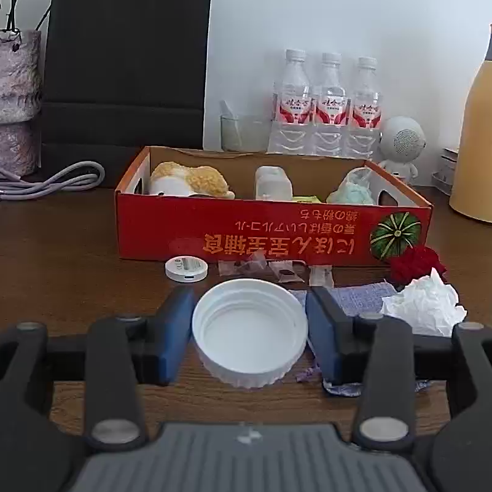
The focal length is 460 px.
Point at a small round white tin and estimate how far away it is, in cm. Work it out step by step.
Location: (185, 269)
Endpoints: (164, 269), (207, 269)
Size in the image = 207 - 164 = 43 px
Real size ≈ 4.1 cm
Distance from the camera = focal length · real size / size in the image = 460 · 4.1 / 43 = 43.9 cm
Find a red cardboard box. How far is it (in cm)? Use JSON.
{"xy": [271, 243], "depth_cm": 45.8}
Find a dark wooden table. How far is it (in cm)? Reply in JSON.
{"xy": [19, 283], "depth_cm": 37.9}
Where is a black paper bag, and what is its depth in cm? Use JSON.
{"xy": [130, 62], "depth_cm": 64.8}
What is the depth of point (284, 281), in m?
0.431
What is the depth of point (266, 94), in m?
0.788
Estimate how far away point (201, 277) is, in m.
0.425
